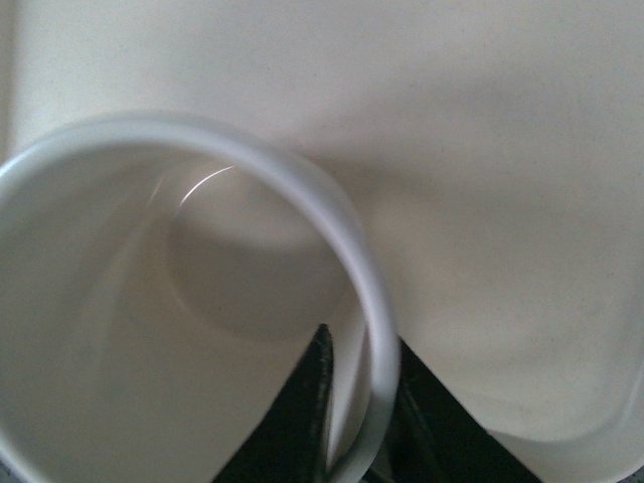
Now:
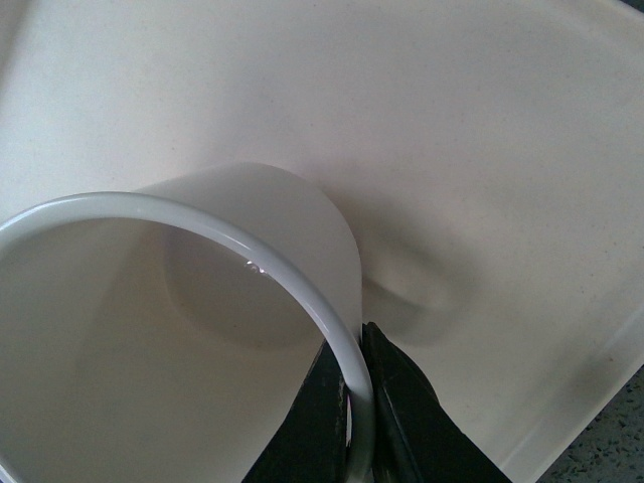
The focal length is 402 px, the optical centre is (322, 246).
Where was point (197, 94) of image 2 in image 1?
[187, 87]
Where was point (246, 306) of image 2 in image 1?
[309, 276]
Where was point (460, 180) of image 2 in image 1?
[478, 62]
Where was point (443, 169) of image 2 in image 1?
[456, 58]
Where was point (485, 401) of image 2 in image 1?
[599, 281]
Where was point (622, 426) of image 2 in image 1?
out of view
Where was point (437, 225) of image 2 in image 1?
[473, 117]
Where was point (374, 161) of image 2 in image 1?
[384, 79]
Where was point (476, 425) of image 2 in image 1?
[599, 311]
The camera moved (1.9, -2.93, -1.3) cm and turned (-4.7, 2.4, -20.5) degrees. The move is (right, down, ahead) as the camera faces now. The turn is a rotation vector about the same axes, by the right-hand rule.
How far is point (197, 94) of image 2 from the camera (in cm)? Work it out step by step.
Match in image 1: (187, 87)
Lens distortion: small
Corrected for the turn = (187, 87) rotated by (4.7, -2.4, 20.5) degrees = (236, 3)
Disparity in y = 3 - 94 = -91 px
Pixels from centre = 3 - 246 = -243 px
Depth = (focal length * move down - pixels from centre * move ahead) / disparity = (402 * (-2.93) - (-243) * (-1.3)) / (-91) = (-1177.86 - 315.9) / (-91) = -1493.76 / (-91) = 16.4 cm
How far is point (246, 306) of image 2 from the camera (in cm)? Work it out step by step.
Match in image 1: (309, 276)
Lens distortion: small
Corrected for the turn = (309, 276) rotated by (4.7, -2.4, 20.5) degrees = (289, 234)
Disparity in y = 234 - 306 = -72 px
Pixels from centre = 234 - 246 = -12 px
Depth = (focal length * move down - pixels from centre * move ahead) / disparity = (402 * (-2.93) - (-12) * (-1.3)) / (-72) = (-1177.86 - 15.6) / (-72) = -1193.46 / (-72) = 16.6 cm
